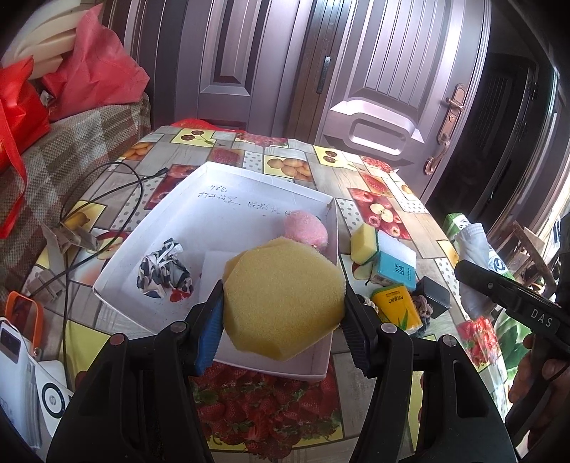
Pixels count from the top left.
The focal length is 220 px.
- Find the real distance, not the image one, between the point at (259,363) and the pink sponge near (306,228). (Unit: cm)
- 18.6 centimetres
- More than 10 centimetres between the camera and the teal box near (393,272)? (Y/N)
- Y
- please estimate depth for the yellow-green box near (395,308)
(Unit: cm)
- 24.6 centimetres
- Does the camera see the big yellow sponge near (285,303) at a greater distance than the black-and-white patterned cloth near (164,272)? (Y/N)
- N
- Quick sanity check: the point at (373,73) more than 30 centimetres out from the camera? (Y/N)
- Y
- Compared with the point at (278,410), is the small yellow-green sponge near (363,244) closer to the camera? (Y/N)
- N
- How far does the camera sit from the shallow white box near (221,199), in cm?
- 37.3 centimetres
